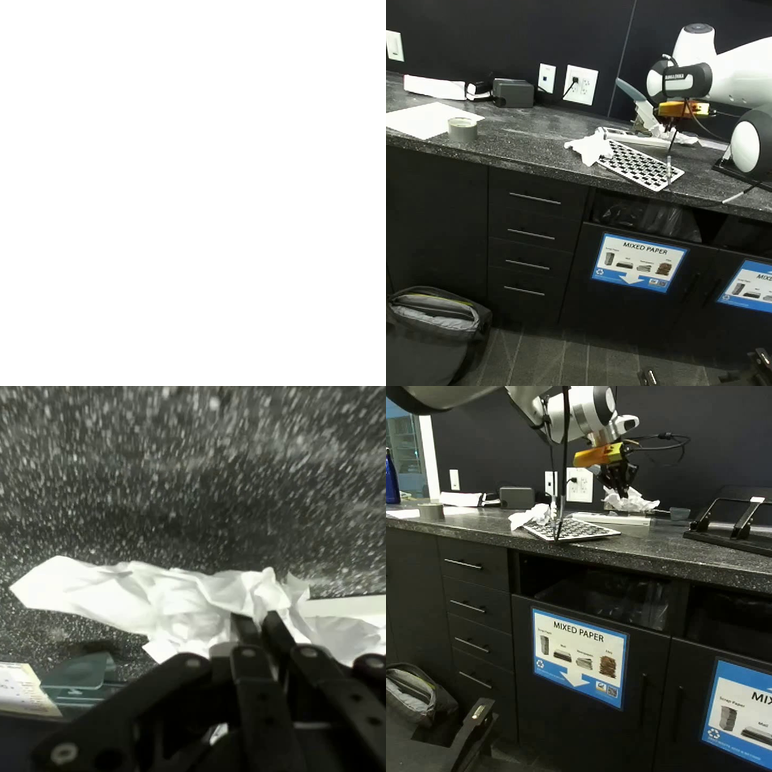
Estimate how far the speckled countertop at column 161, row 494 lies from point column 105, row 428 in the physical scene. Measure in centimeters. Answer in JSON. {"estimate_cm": 4.7}
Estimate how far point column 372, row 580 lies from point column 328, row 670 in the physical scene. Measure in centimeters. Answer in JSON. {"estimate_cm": 16.5}
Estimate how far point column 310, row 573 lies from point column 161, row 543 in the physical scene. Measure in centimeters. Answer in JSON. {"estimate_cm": 10.2}
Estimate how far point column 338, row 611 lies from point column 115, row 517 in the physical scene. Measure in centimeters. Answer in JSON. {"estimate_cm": 16.2}
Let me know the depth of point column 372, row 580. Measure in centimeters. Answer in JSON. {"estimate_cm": 26.0}
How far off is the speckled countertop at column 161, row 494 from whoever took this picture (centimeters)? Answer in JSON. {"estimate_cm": 23.4}
